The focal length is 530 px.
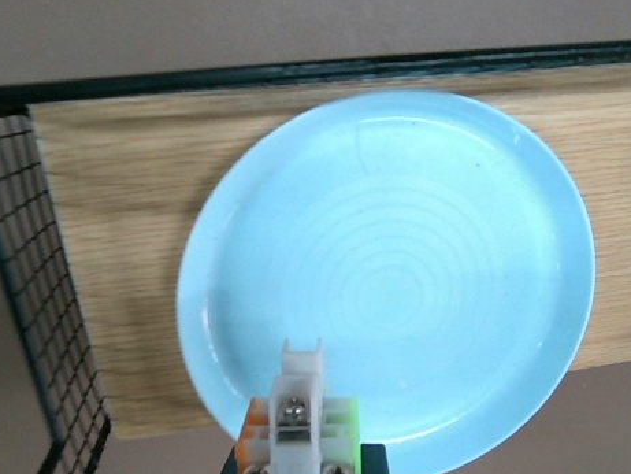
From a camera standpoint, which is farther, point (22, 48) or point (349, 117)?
point (22, 48)

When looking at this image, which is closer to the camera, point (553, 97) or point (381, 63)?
point (381, 63)

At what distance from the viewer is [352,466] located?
0.123 m

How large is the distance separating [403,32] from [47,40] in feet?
0.757

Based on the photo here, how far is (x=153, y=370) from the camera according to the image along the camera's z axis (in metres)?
0.246

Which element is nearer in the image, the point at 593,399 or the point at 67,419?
the point at 67,419

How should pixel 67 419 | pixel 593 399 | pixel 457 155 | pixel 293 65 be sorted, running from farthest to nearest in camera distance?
pixel 593 399
pixel 67 419
pixel 457 155
pixel 293 65

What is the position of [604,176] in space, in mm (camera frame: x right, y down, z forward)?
(138, -29, 248)

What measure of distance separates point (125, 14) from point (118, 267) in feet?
0.648

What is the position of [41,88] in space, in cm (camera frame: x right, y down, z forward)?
(-10.3, -5.6, 20.9)

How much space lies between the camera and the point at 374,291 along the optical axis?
9.70 inches

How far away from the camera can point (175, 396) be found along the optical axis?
252mm

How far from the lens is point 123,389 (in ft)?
0.809

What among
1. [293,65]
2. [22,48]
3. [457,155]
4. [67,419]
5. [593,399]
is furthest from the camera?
[593,399]

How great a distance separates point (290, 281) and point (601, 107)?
162 millimetres

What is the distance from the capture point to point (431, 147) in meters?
0.230

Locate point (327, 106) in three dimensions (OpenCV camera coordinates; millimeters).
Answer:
(5, -52, 215)

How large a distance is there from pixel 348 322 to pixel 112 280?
10.7 cm

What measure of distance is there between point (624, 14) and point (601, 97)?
206 millimetres

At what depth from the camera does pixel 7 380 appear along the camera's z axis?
0.408m

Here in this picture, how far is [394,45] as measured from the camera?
0.374 metres

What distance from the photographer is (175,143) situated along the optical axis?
0.220 m

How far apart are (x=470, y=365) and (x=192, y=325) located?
139 millimetres
